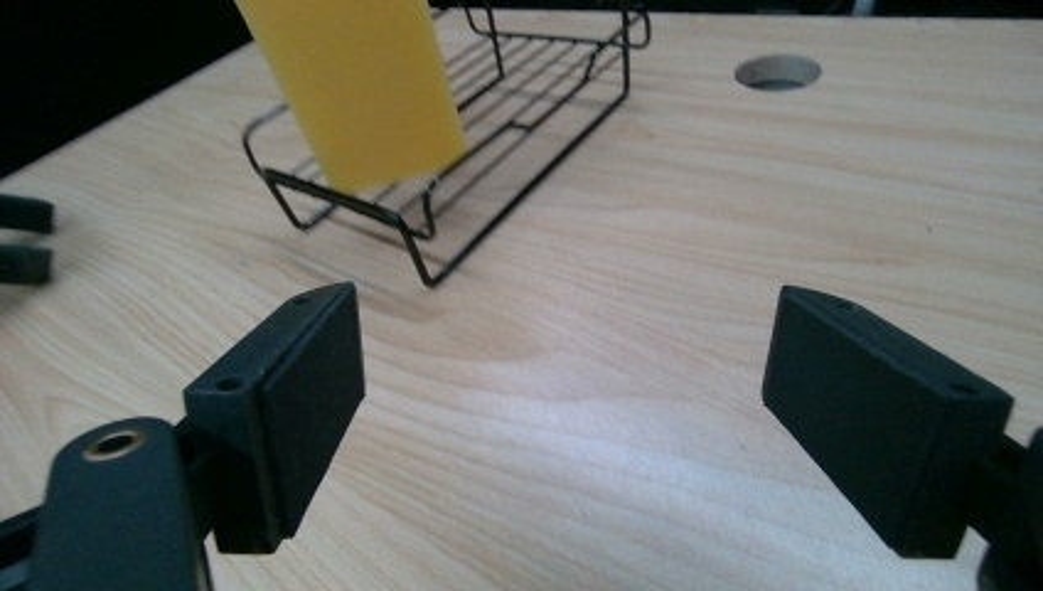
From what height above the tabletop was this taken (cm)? 17.1
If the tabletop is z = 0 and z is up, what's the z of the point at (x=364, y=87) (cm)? 8.5
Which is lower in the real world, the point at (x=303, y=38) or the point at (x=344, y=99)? point at (x=344, y=99)
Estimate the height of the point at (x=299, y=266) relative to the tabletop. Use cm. 0.0
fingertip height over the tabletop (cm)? 8.6
